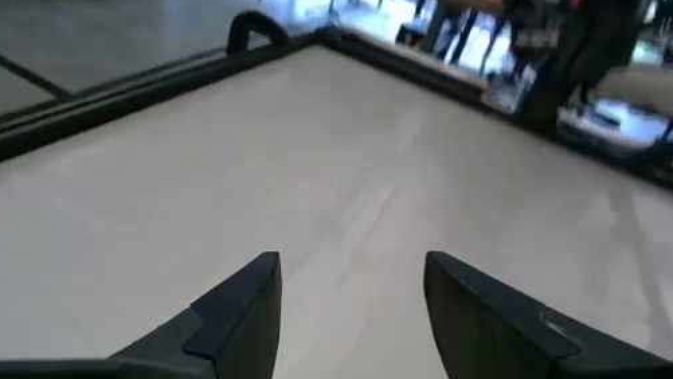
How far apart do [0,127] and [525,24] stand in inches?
24.77

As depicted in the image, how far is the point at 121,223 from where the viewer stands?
0.959ft

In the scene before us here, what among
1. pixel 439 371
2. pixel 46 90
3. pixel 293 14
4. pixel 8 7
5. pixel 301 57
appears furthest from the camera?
pixel 293 14

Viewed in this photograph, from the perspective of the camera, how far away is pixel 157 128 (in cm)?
40.6

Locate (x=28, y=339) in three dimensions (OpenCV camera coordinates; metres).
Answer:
(-0.156, 0.076, 0.209)

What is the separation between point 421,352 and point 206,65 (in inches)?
16.18

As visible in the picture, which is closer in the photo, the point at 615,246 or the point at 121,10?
the point at 615,246

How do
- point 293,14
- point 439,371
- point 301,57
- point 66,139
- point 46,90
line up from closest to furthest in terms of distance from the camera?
point 439,371
point 66,139
point 301,57
point 46,90
point 293,14

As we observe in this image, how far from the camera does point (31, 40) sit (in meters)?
2.178

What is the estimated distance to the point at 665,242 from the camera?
50.5 cm

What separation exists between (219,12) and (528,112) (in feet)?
10.717

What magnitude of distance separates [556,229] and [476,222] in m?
0.101

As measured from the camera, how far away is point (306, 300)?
284mm

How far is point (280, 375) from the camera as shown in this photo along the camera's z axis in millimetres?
234

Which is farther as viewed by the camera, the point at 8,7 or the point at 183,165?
the point at 8,7

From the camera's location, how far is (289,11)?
3676mm

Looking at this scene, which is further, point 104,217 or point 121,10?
point 121,10

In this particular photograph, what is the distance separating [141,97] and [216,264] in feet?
0.746

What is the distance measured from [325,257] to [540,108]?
0.485 m

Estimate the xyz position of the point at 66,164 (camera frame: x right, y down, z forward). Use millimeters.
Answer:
(-211, -19, 327)

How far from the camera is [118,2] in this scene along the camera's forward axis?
9.886 ft

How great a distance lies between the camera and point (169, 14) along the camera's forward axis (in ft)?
10.112

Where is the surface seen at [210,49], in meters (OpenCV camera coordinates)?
(-0.805, -0.890, 2.728)
